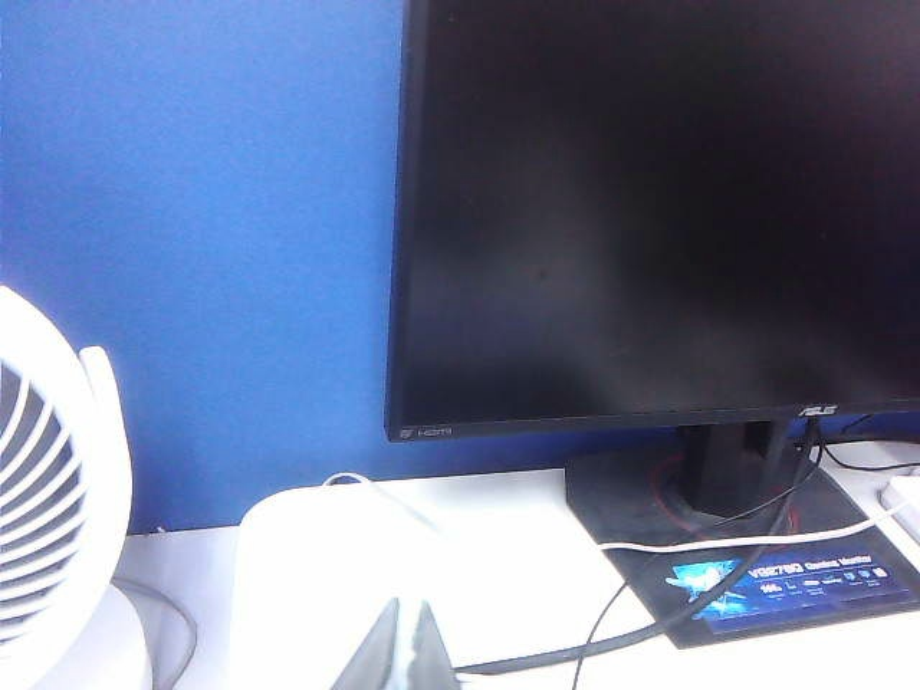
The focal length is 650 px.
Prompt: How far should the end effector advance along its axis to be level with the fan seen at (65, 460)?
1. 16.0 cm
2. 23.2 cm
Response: 1.

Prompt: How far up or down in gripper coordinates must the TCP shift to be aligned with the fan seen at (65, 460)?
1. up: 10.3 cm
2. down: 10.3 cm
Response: 2.

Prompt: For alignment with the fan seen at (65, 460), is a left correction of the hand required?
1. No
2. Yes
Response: 2.

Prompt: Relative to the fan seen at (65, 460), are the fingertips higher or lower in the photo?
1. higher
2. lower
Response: 2.

